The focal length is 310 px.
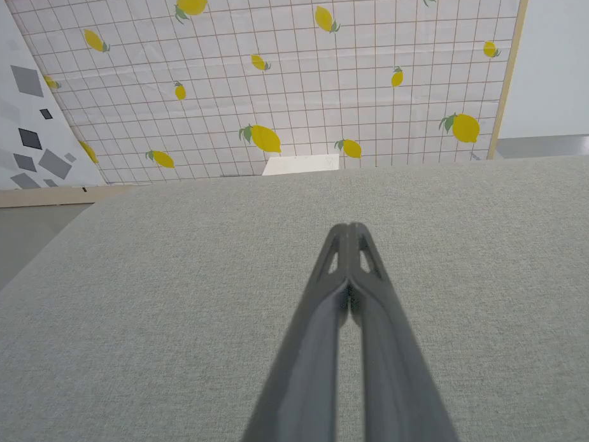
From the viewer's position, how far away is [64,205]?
128.4 cm

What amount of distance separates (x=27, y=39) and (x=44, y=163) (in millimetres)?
429

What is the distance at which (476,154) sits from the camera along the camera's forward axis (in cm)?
88.7

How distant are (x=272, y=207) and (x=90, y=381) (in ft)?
0.754

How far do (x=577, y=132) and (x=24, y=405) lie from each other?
1462 mm

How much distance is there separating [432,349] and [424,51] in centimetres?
78.0

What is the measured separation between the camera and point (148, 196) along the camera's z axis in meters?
0.480

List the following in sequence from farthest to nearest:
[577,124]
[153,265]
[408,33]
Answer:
1. [577,124]
2. [408,33]
3. [153,265]

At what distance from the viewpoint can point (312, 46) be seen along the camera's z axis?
77.5 centimetres

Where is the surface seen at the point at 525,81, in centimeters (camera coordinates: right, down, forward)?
(73.8, -45.2, 88.7)

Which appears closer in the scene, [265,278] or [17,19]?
[265,278]

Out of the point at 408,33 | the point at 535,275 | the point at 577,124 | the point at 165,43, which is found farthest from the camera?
the point at 577,124

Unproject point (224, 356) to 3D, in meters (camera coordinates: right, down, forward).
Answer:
(-0.051, 0.101, 0.241)

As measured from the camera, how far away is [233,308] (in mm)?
275

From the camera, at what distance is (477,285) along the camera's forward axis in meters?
0.243

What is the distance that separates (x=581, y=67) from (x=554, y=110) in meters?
0.145

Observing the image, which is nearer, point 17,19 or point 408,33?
point 408,33

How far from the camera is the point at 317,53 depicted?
30.89 inches

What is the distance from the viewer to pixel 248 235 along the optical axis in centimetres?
34.9

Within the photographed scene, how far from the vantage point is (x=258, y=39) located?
2.578 feet

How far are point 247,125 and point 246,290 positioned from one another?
74.7 centimetres

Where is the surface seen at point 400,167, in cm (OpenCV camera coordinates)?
(14.6, -7.5, 41.7)

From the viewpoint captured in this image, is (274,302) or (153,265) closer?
(274,302)
